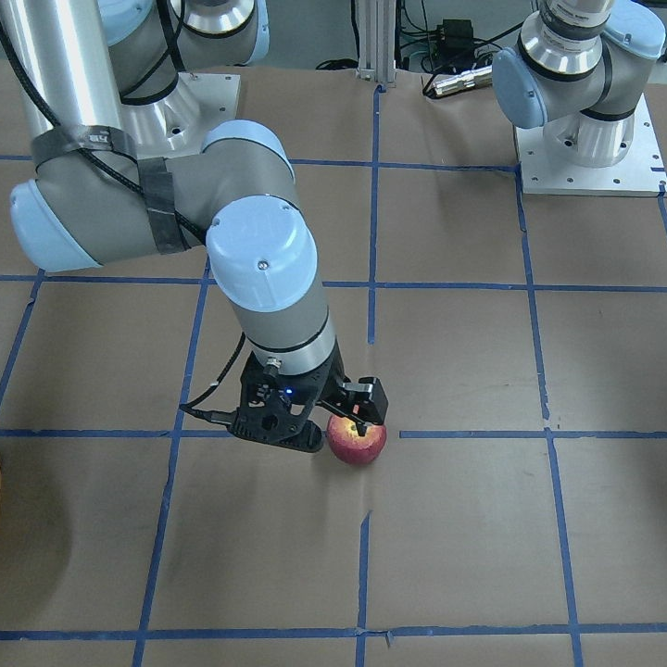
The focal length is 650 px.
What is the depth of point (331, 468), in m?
0.828
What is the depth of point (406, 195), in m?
1.060
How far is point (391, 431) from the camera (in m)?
0.857
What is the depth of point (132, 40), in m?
0.906
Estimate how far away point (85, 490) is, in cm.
80.1
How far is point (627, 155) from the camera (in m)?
1.104
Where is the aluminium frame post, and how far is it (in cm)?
(376, 18), 108.6 cm
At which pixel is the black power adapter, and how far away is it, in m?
(457, 41), 2.229 m
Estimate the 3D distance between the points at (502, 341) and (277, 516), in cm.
39.2
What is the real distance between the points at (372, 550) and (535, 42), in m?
0.693
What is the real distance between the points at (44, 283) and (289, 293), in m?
0.648
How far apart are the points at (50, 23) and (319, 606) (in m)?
0.628
